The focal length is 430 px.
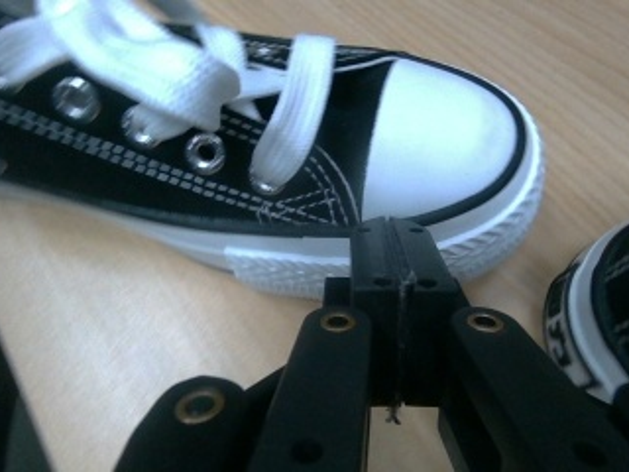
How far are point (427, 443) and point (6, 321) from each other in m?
0.14

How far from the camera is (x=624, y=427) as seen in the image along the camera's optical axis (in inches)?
2.03

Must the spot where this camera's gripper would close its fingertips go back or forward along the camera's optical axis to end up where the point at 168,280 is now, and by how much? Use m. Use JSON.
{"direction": "forward", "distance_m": 0.035}

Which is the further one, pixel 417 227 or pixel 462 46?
pixel 462 46

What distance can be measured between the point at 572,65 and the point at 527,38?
24 millimetres

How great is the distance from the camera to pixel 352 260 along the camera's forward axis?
0.09 m

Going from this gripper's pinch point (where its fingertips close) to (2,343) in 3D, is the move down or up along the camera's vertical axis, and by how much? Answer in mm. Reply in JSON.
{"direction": "down", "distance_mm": 25}

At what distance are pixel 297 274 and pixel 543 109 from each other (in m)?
0.13

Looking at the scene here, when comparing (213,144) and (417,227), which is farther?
(213,144)

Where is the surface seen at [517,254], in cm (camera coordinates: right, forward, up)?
(7.0, 14.2, -0.6)

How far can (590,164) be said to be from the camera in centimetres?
15.7

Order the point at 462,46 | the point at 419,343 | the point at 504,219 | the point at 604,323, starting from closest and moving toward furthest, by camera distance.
the point at 419,343 < the point at 604,323 < the point at 504,219 < the point at 462,46

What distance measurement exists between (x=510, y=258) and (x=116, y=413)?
13.3cm

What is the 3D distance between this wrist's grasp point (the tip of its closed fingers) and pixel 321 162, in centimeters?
3.7

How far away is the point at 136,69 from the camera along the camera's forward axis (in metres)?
0.11

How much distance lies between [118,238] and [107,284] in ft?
0.06

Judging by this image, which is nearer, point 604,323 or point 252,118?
point 604,323

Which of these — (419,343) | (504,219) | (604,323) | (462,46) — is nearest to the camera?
(419,343)

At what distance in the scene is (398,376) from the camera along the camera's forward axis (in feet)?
0.26

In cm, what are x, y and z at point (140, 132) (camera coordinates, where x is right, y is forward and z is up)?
(-5.0, 12.7, 3.0)

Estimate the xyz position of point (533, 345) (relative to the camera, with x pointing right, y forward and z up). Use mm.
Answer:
(35, 65, -17)

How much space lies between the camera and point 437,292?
7.6 cm

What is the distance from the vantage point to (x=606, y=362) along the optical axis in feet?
0.32

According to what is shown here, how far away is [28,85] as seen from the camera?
0.411 ft

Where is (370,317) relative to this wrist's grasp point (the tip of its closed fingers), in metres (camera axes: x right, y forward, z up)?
(-0.006, -0.033, -0.007)

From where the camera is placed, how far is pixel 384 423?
11.6 cm

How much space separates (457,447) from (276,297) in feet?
0.27
